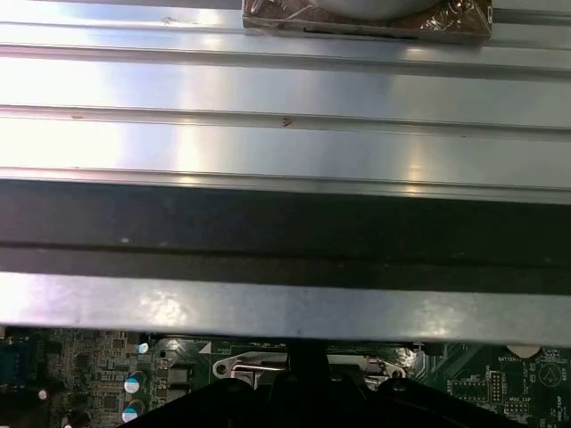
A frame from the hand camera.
[INFO] measured depth of the point at (331,112): 23 centimeters
[INFO] measured depth of the point at (120,362): 19 centimeters
[INFO] measured depth of the point at (217,372): 19 centimeters
[INFO] measured depth of the point at (115,103): 22 centimeters
